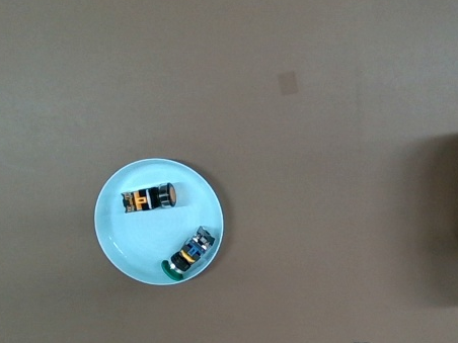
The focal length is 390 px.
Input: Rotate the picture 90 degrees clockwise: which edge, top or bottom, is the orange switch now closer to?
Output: top
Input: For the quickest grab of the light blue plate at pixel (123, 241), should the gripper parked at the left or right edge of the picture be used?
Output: left
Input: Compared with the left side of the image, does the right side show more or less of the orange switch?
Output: less
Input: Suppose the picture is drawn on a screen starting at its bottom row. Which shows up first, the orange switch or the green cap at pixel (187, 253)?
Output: the green cap
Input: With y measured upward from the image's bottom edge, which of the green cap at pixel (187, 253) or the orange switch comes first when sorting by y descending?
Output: the orange switch
